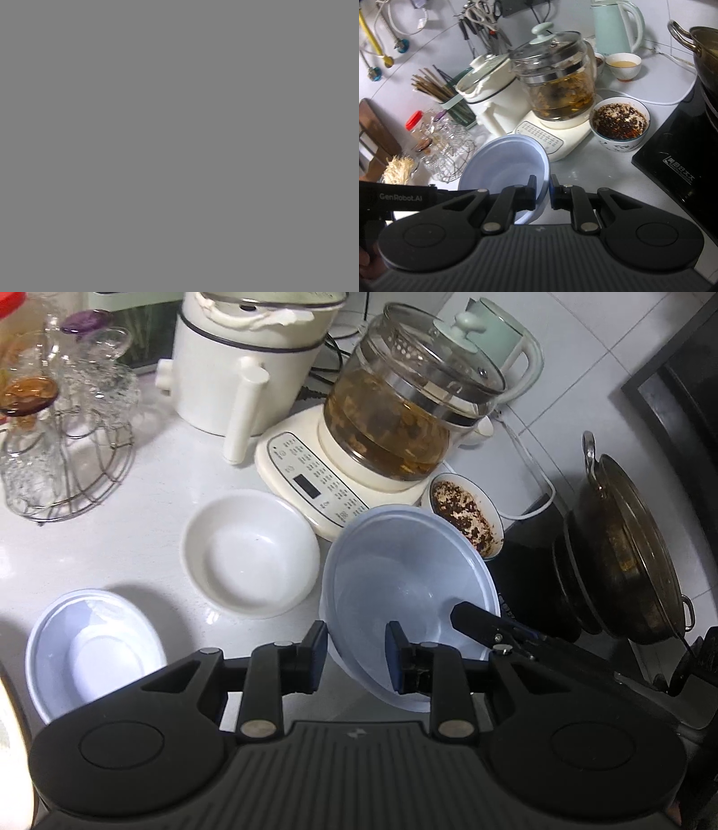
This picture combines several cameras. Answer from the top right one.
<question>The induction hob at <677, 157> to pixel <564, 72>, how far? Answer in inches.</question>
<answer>10.4</answer>
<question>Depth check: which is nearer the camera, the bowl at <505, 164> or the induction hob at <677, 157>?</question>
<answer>bowl</answer>
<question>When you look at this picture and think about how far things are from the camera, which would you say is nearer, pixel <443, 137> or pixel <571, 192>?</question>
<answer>pixel <571, 192></answer>
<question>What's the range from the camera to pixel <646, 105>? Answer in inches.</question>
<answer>13.9</answer>
